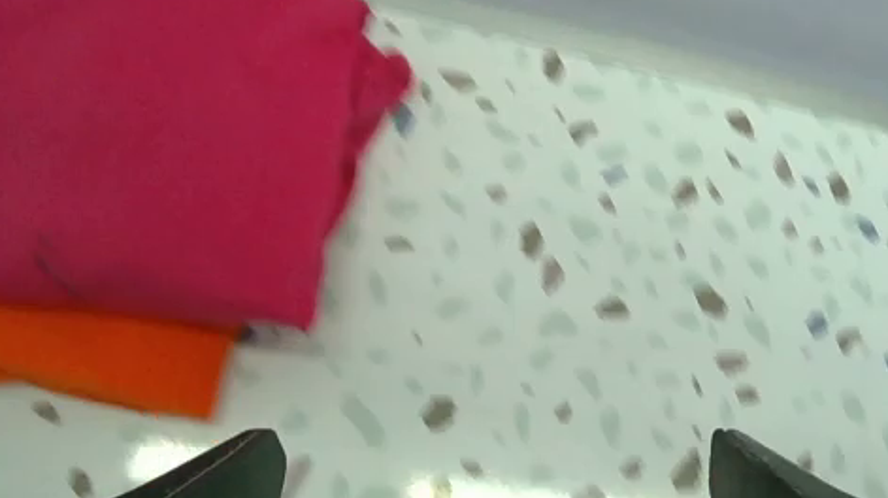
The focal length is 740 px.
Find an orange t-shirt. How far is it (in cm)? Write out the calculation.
Pixel: (87, 357)
Edge pixels: (68, 395), (79, 309)
Size in the image = sqrt((79 - 68)^2 + (395 - 309)^2) = 87 px
Physical size: about 3.9 cm
Distance from the camera = focal length * physical size / size in the image = 740 * 3.9 / 87 = 33.2 cm
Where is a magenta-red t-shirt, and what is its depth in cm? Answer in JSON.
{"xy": [125, 131], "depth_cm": 33.9}
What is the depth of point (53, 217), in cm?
31.9
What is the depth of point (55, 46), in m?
0.35
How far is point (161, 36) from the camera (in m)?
0.37
